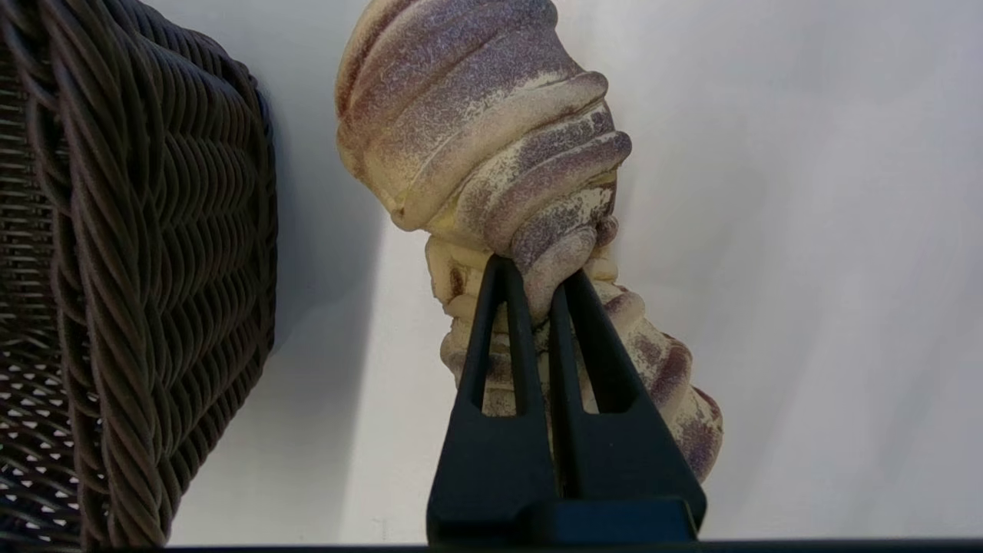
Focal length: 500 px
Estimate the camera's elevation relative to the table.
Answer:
18.8 centimeters
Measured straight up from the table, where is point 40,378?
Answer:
3.1 centimeters
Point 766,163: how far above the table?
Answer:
0.0 centimeters
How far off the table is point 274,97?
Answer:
0.0 centimeters
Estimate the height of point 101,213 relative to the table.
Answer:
10.3 centimeters
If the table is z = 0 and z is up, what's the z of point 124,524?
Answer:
10.3 centimeters
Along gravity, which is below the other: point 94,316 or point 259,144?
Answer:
point 259,144
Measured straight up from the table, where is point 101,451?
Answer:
10.5 centimeters
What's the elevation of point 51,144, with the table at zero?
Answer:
10.6 centimeters
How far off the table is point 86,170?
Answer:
10.5 centimeters
